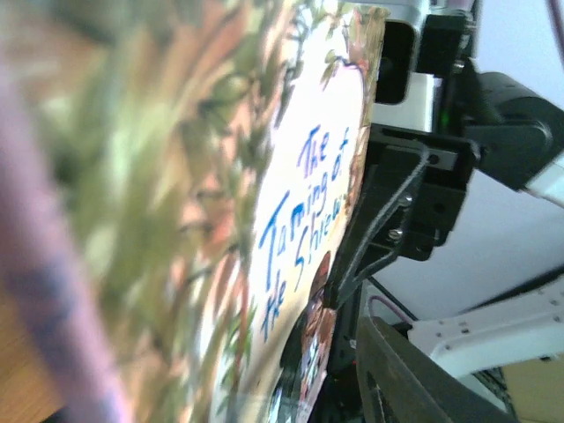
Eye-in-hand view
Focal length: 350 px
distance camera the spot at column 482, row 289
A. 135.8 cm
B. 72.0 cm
B.

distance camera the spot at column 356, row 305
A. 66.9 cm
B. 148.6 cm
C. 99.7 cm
A.

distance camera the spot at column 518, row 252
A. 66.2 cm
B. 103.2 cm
A.

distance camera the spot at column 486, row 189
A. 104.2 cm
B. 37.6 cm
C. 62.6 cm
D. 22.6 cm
C.

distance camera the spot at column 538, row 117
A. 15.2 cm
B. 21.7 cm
B.

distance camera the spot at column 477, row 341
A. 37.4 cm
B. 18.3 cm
A.

